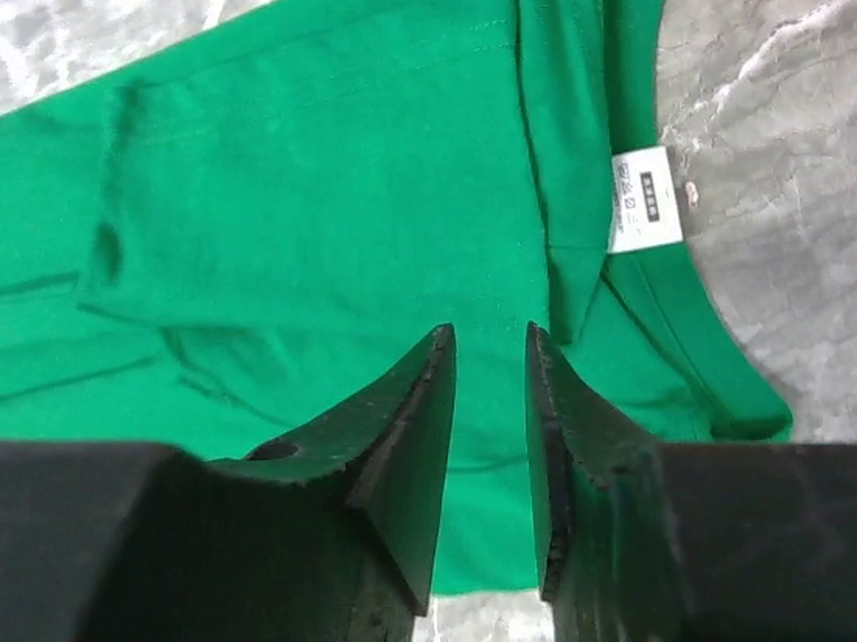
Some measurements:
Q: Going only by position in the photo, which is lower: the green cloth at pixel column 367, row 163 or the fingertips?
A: The fingertips are lower in the photo.
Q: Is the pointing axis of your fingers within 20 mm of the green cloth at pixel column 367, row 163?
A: No.
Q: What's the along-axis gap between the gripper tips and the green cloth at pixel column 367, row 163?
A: Roughly 86 mm ahead of the tips.
